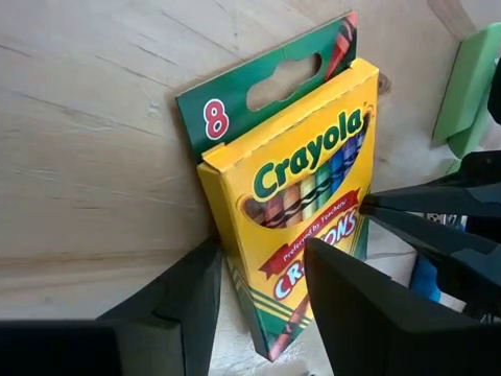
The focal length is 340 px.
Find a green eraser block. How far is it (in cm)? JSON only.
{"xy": [473, 69], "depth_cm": 16.1}
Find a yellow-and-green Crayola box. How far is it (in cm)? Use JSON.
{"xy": [285, 178], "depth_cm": 10.0}
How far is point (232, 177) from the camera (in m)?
0.09
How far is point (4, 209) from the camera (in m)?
0.07
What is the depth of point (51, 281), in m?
0.08
